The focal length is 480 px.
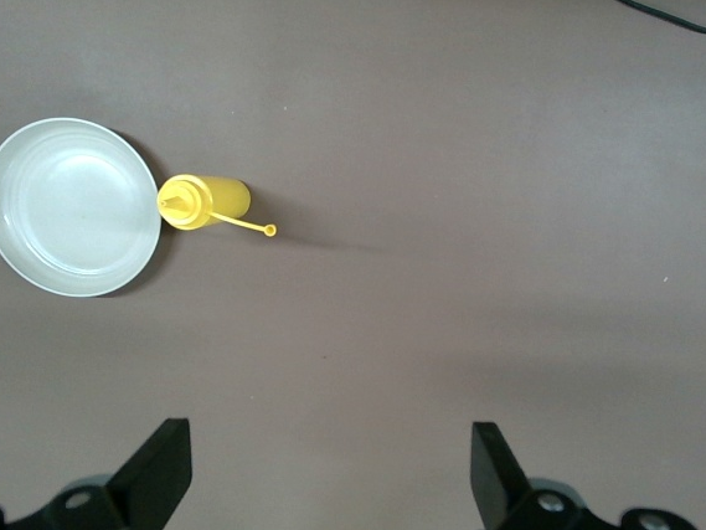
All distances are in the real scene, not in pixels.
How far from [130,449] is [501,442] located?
1.996ft

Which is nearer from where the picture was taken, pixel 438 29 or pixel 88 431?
pixel 438 29

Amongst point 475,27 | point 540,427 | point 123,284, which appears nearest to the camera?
point 475,27

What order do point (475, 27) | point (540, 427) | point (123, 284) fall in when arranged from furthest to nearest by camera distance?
point (540, 427), point (123, 284), point (475, 27)

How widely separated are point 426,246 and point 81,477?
0.53 metres

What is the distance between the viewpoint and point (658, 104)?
0.52 meters

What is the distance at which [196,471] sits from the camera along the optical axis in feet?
2.02

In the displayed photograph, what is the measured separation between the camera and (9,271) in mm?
579

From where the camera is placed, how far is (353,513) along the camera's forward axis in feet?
2.03

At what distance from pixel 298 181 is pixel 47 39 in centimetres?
31.6

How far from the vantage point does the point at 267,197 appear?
1.808 feet

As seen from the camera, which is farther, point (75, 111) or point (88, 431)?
point (88, 431)

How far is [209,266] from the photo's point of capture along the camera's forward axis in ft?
1.86

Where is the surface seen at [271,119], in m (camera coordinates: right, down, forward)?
(-0.091, -0.162, 0.536)

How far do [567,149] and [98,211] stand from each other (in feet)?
1.77

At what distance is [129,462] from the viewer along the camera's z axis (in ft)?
0.41

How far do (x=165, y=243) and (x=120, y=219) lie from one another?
0.06 m

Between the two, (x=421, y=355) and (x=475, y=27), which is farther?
(x=421, y=355)

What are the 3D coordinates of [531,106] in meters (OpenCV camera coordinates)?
(0.199, -0.177, 0.523)

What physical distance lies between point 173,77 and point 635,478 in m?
0.74

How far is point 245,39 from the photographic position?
0.52 m

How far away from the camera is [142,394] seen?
60.0cm

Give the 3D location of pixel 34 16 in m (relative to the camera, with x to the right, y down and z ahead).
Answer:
(-0.349, -0.272, 0.528)
